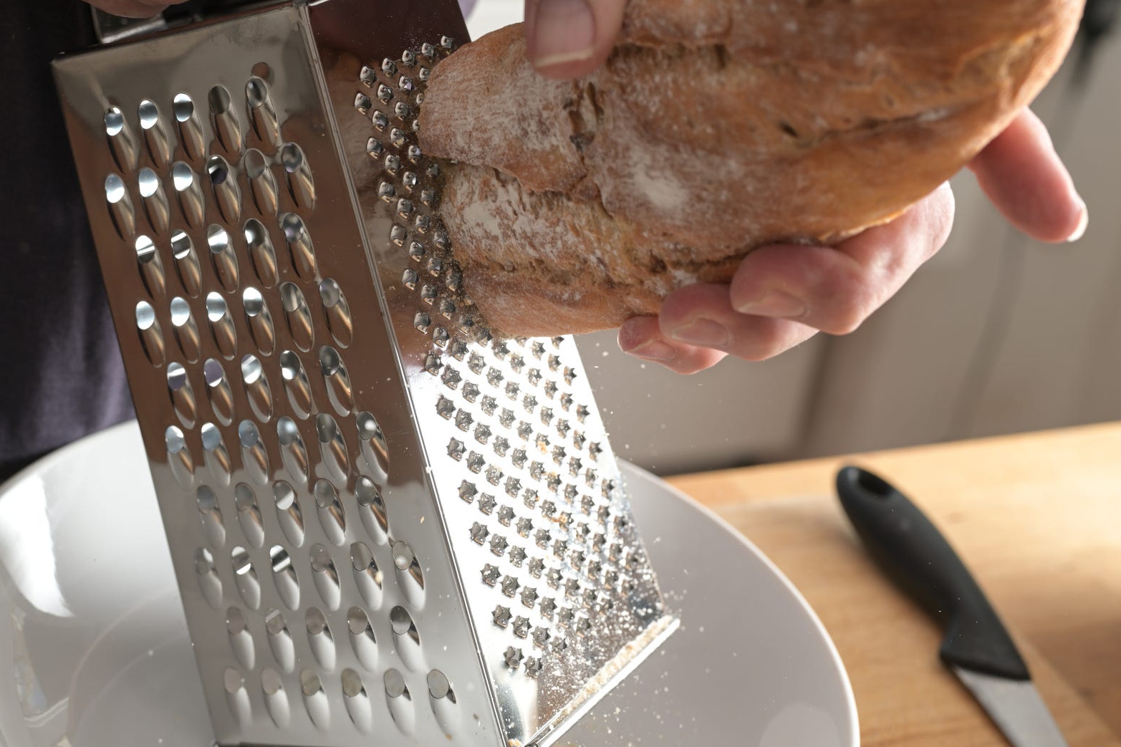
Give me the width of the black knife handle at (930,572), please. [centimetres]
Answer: 2.1 centimetres wide.
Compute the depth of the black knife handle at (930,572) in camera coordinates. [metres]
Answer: Somewhere near 0.533 metres.
